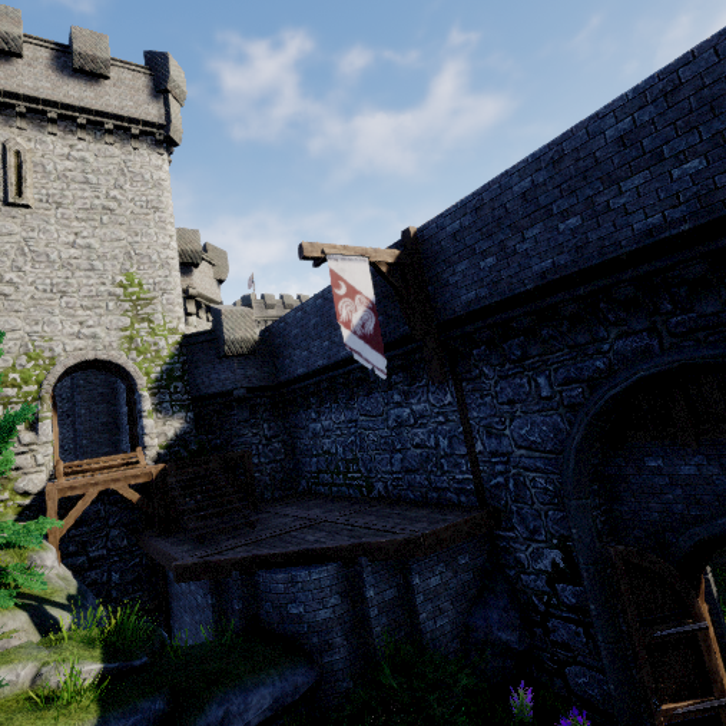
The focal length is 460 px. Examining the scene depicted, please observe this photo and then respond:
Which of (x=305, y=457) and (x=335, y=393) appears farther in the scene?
(x=305, y=457)

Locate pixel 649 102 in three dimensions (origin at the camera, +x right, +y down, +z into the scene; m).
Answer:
(4.51, -4.14, 7.36)

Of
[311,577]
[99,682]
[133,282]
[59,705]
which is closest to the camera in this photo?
[59,705]

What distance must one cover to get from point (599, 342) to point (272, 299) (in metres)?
50.5

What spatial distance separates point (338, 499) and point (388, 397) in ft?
14.0

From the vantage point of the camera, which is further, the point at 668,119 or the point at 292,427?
the point at 292,427

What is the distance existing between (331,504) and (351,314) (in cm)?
742

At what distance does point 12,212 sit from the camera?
50.5 ft

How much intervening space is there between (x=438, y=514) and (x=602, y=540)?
330 cm

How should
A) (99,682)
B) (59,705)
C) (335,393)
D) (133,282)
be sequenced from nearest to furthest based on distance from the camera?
(59,705)
(99,682)
(335,393)
(133,282)

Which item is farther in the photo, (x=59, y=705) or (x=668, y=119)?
(x=668, y=119)

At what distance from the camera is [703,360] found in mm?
7353

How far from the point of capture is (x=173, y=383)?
17621 mm

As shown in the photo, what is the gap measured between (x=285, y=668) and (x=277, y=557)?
2.00 m

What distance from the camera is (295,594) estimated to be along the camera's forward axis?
364 inches

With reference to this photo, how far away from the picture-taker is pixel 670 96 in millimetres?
7129

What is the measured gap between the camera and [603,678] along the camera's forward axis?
9.31 metres

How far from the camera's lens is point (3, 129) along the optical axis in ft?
51.5

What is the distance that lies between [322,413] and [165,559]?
7.12 metres

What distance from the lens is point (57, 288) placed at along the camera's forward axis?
52.0 feet

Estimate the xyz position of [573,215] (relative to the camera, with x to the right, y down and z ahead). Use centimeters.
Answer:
(380, -270, 847)

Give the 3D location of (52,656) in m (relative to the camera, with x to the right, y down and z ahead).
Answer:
(-4.80, 4.50, 6.99)

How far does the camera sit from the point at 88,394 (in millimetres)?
22465
